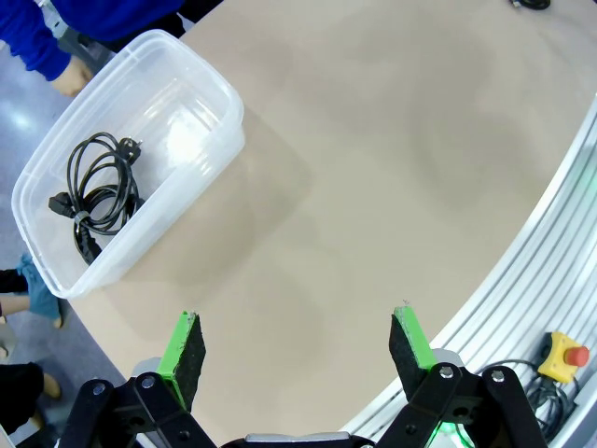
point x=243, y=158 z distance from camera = 0.450 metres.
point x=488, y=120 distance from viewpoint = 0.417 metres.
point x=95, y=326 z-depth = 0.448 metres.
